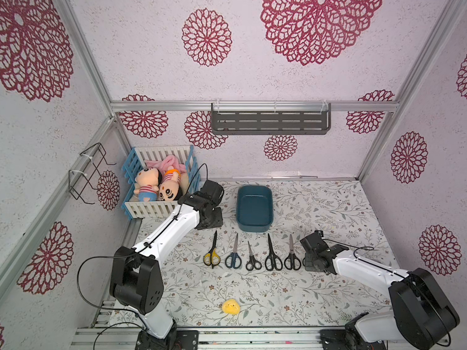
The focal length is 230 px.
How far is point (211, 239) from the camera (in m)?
1.01
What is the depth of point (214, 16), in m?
0.74
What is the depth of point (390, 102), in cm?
96.9
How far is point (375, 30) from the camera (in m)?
0.78
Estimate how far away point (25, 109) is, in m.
0.60
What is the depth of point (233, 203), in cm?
112.6
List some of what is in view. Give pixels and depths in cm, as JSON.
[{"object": "large black scissors", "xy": [273, 262], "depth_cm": 93.5}, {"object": "small grey handled scissors", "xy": [257, 265], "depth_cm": 93.2}, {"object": "teal plastic storage box", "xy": [254, 206], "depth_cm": 111.2}, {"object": "yellow black handled scissors", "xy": [212, 258], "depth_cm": 95.0}, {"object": "blue handled scissors", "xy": [233, 260], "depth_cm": 94.9}, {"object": "pink cloth in crate", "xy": [171, 160], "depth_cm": 110.8}]
